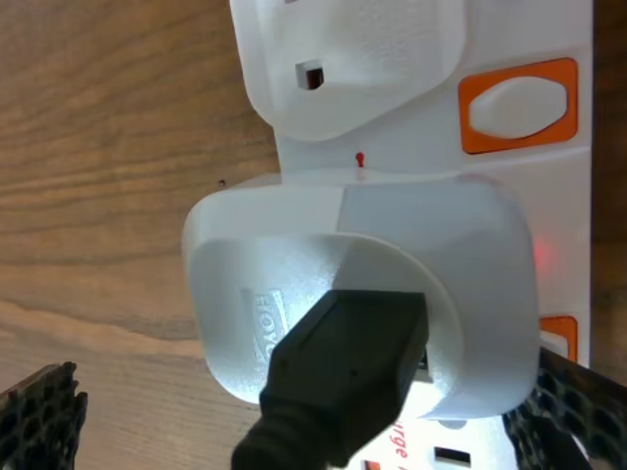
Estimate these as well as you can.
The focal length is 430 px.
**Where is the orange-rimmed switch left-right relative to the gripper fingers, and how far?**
My estimate is 5 centimetres right.

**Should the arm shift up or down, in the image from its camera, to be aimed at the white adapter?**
Up.

